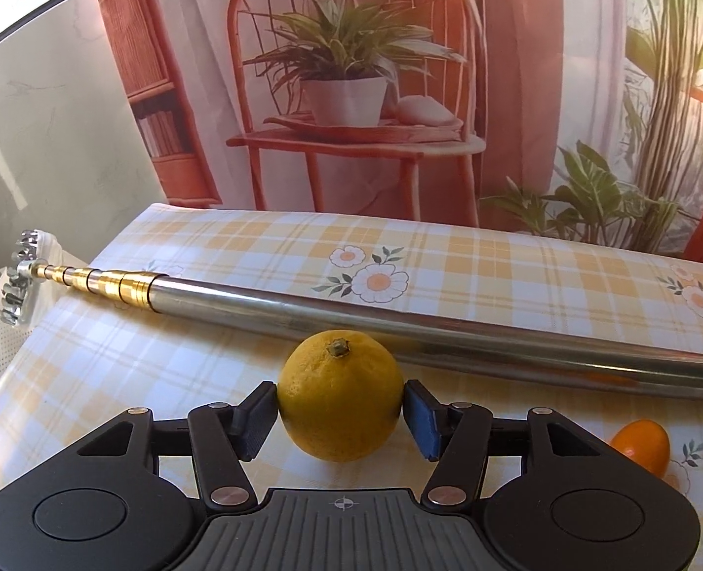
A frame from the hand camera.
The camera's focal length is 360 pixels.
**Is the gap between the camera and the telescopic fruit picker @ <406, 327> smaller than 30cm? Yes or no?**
yes

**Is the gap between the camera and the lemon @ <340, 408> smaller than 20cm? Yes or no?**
yes

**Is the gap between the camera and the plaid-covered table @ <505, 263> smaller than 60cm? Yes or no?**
yes

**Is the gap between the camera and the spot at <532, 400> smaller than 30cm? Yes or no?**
yes

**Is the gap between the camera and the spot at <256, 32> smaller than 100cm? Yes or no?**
yes

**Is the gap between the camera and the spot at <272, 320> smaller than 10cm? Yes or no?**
no

